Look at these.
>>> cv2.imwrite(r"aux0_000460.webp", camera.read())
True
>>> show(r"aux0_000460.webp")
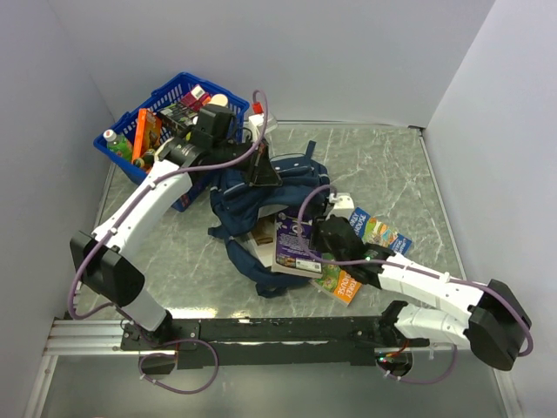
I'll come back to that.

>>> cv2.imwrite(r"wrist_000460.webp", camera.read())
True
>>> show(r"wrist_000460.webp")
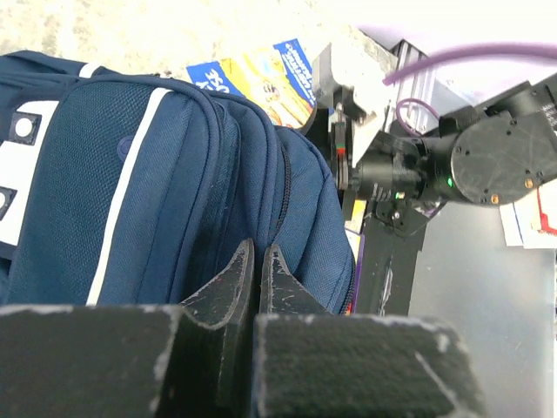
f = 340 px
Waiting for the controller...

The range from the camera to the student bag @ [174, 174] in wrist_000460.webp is 157 mm.
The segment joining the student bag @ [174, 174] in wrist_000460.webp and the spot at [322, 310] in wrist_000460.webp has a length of 106 mm.
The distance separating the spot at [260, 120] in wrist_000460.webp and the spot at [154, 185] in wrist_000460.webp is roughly 57 mm.
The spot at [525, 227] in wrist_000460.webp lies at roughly 658 mm from the camera.
